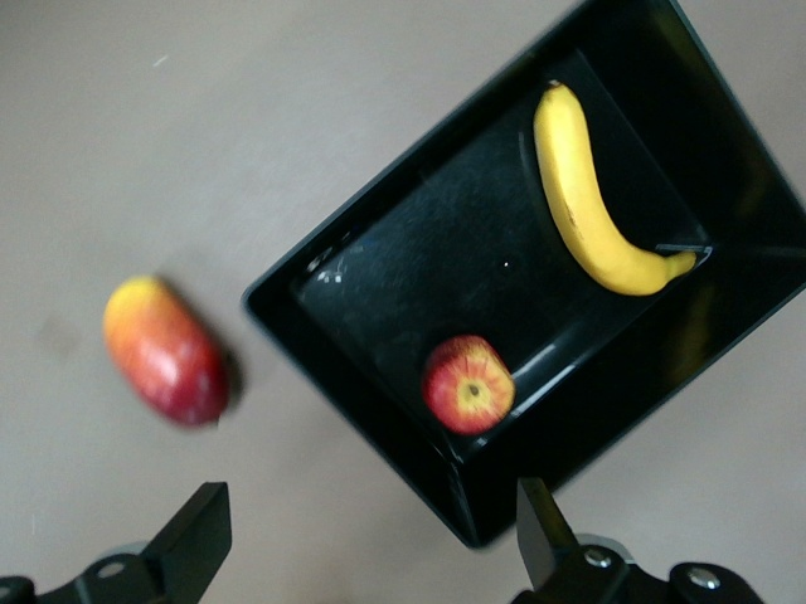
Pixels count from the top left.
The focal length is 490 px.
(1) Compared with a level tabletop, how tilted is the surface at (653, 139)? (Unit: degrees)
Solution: Around 84 degrees.
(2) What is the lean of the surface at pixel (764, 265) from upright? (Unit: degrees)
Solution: Around 1 degree.
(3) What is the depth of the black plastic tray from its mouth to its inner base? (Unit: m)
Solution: Around 0.095 m.
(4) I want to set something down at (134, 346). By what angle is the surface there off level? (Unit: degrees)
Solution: Around 11 degrees.
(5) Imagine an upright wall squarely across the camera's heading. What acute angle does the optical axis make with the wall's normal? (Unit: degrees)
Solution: Around 80 degrees.
